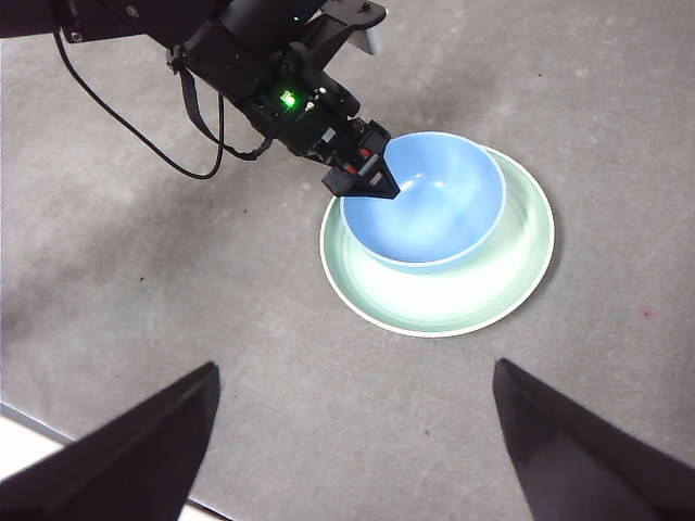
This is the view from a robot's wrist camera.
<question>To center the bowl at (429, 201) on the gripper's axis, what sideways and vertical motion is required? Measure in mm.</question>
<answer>right by 70 millimeters / down by 46 millimeters</answer>
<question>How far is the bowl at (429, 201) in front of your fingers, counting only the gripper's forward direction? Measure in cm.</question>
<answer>35.4 centimeters</answer>
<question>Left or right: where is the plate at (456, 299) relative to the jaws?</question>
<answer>right</answer>
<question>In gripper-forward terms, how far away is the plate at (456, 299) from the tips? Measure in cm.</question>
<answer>27.1 centimeters</answer>
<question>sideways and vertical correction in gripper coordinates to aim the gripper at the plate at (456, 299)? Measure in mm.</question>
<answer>right by 85 millimeters / down by 110 millimeters</answer>
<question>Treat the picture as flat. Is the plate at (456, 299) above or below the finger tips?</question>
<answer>above</answer>
